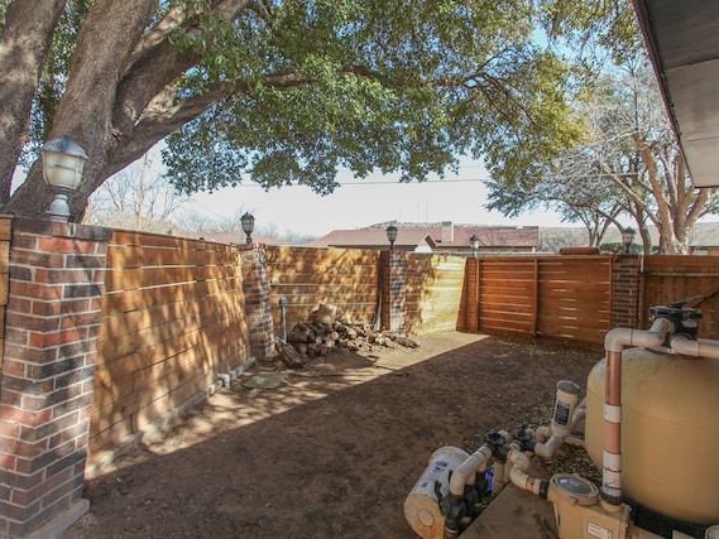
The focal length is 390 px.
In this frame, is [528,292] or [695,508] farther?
[528,292]

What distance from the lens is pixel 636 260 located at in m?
6.63

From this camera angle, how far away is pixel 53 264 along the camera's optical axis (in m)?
2.10

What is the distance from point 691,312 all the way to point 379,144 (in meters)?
7.27

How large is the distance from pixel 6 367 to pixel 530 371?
19.5ft

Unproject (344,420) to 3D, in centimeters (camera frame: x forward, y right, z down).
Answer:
(391, -15, 153)

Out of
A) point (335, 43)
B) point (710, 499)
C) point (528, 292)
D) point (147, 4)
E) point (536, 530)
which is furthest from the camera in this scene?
point (528, 292)

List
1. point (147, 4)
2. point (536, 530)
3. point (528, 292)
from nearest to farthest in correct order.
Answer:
point (536, 530), point (147, 4), point (528, 292)

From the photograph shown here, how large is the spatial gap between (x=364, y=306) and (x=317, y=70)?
427 centimetres

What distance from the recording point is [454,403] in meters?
4.46

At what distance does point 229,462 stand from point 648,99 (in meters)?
17.2

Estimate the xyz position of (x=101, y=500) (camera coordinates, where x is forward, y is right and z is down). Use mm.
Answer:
(2505, -1677, 1504)

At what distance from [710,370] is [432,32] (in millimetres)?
7385

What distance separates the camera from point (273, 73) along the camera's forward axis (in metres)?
6.74

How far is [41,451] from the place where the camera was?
208cm

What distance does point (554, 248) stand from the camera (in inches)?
1488

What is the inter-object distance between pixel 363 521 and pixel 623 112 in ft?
56.4

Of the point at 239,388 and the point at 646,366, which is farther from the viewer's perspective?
the point at 239,388

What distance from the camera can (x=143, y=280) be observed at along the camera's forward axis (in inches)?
132

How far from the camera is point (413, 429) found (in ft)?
12.3

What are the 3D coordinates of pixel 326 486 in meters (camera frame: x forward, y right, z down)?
(2.80, -0.24, 1.57)

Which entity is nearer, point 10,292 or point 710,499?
point 710,499

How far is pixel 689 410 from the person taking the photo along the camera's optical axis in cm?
159
